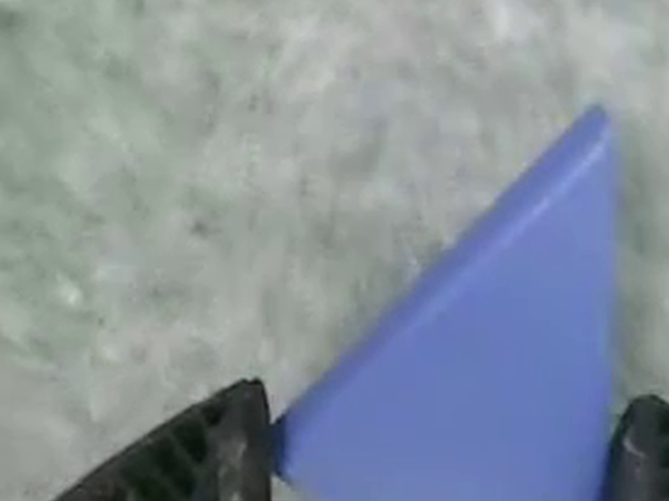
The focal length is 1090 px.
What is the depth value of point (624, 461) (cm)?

About 12 centimetres.

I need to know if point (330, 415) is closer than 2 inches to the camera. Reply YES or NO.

NO.

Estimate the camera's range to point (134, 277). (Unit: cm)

About 14 centimetres.

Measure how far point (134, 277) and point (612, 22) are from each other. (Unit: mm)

About 67 millimetres.

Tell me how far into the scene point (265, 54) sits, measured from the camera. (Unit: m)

About 0.13 metres.

